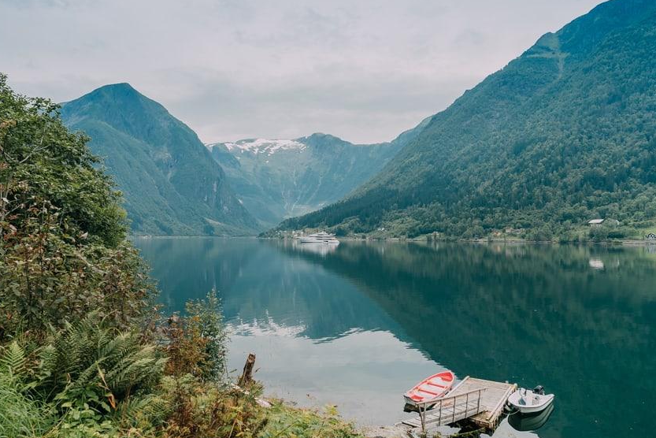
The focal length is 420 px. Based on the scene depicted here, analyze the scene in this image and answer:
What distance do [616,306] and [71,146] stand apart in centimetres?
6607

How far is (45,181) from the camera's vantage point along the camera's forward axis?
62.6ft

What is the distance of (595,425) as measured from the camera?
25.3m

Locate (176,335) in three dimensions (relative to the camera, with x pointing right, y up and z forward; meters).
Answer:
(-4.60, -3.55, 12.50)

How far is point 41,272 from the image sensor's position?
7818 millimetres

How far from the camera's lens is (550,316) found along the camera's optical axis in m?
53.4

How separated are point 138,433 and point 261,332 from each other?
45841mm

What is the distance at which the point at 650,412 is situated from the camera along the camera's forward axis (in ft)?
88.8

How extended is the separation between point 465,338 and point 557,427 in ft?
65.2

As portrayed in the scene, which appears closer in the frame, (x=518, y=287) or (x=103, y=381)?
(x=103, y=381)

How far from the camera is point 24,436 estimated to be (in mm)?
4449

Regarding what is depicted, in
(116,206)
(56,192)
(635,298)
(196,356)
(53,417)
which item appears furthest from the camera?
(635,298)

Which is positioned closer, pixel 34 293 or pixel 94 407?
pixel 94 407

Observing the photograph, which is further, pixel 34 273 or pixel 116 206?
pixel 116 206

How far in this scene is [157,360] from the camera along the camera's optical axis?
7.72 meters

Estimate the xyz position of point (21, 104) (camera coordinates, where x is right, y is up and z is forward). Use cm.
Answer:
(-1909, 710, 2584)

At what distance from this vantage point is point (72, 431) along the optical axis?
4927 millimetres

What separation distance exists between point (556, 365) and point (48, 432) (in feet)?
130

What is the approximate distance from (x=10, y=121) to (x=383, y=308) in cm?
5492

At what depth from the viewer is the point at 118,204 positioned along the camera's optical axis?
32.0 metres

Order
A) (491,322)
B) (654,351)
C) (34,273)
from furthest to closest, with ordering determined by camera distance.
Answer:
(491,322) > (654,351) > (34,273)

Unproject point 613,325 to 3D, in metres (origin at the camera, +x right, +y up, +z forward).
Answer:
(31.87, -12.05, 48.61)

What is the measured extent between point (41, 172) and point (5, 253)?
35.9 ft
